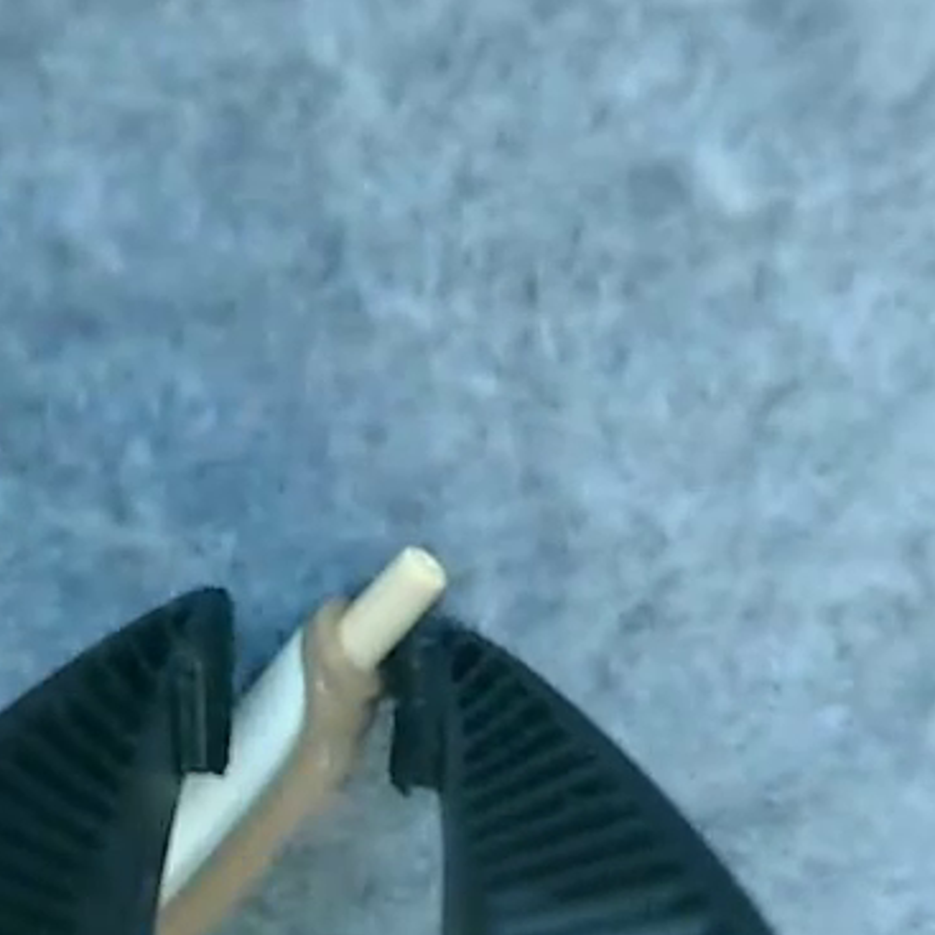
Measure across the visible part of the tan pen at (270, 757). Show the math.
Real span ≈ 1.1 cm
Edge pixels: (232, 730), (325, 796)
Apparent span = √((325 - 232)² + (796 - 730)²) = 114 px
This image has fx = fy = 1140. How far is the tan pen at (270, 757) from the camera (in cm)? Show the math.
Depth = focal length × real span / apparent span = 1140 × 1.1 / 114 = 11.0 cm
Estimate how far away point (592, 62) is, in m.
0.099
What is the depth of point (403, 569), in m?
0.114
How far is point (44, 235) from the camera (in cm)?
10.7
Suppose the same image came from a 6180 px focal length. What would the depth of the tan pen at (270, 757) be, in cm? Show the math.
Depth = focal length × real span / apparent span = 6180 × 1.1 / 114 = 59.6 cm
